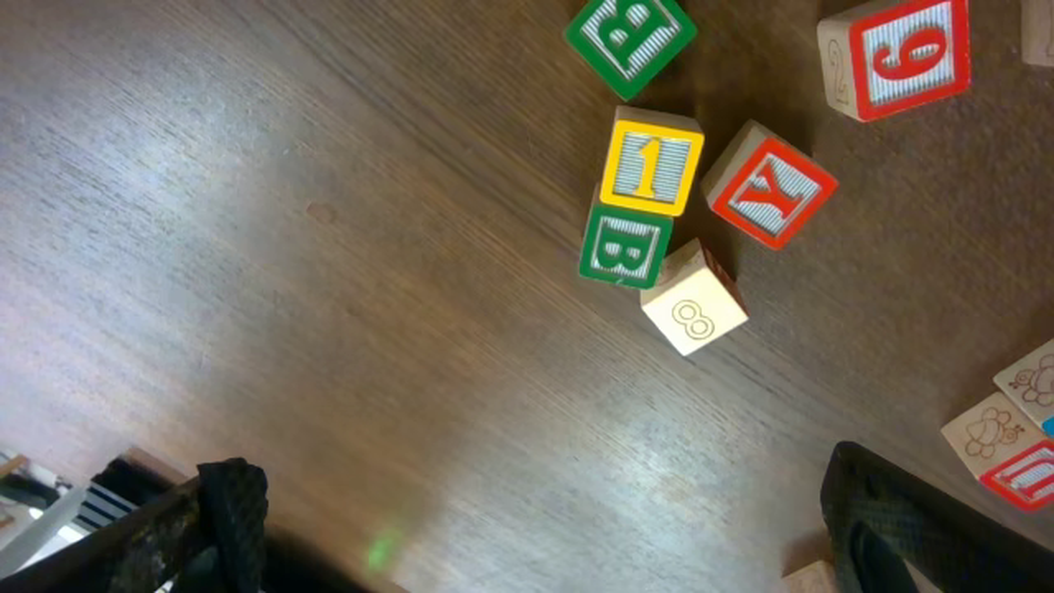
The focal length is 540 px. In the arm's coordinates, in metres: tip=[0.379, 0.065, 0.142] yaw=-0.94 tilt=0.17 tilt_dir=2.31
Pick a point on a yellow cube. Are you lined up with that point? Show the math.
Yellow cube: at (656, 139)
Going straight down, the gripper lands at: (580, 241)
Gap right in the image ≈ 0.024 m
Gap up in the image ≈ 0.040 m
Image right, in the arm's axes = (cos(yaw), sin(yaw)) = (cos(-0.94), sin(-0.94)) = (0.590, -0.808)
Image up, in the arm's axes = (-sin(yaw), cos(yaw)) = (0.808, 0.590)
Move = gap right × image right + gap up × image up = 0.024 × (0.590, -0.808) + 0.040 × (0.808, 0.590) = (0.046, 0.004) m
Target = tip + move = (0.379, 0.065) + (0.046, 0.004) = (0.425, 0.069) m
Length of the move = √(0.046² + 0.004²) = 0.046 m
Lined up (within 0.02 m)? 0.046 ≥ 0.02, so no
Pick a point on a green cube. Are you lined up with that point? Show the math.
Green cube: at (628, 233)
Going straight down, the gripper lands at: (580, 241)
Gap right in the image ≈ 0.018 m
Gap up in the image ≈ 0.006 m
Image right, in the arm's axes = (cos(yaw), sin(yaw)) = (cos(-0.94), sin(-0.94)) = (0.590, -0.808)
Image up, in the arm's axes = (-sin(yaw), cos(yaw)) = (0.808, 0.590)
Move = gap right × image right + gap up × image up = 0.018 × (0.590, -0.808) + 0.006 × (0.808, 0.590) = (0.015, -0.011) m
Target = tip + move = (0.379, 0.065) + (0.015, -0.011) = (0.394, 0.054) m
Length of the move = √(0.015² + (-0.011)²) = 0.019 m
Lined up (within 0.02 m)? 0.019 < 0.02, so yes
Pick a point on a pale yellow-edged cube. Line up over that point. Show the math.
Pale yellow-edged cube: at (694, 302)
Going straight down, the gripper lands at: (580, 241)
Gap right in the image ≈ 0.045 m
Gap up in the image ≈ -0.021 m
Image right, in the arm's axes = (cos(yaw), sin(yaw)) = (cos(-0.94), sin(-0.94)) = (0.590, -0.808)
Image up, in the arm's axes = (-sin(yaw), cos(yaw)) = (0.808, 0.590)
Move = gap right × image right + gap up × image up = 0.045 × (0.590, -0.808) + (-0.021) × (0.808, 0.590) = (0.010, -0.049) m
Target = tip + move = (0.379, 0.065) + (0.010, -0.049) = (0.389, 0.016) m
Length of the move = √(0.010² + (-0.049)²) = 0.050 m
Already lined up (within 0.02 m)? 0.050 ≥ 0.02, so no
